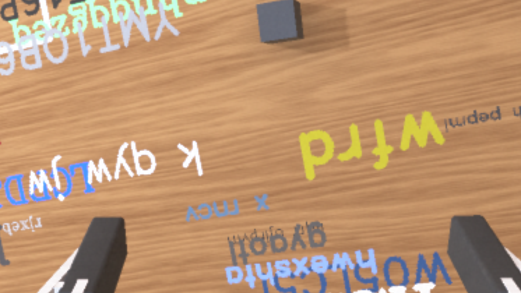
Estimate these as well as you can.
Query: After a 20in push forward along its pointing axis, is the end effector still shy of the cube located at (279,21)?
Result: no
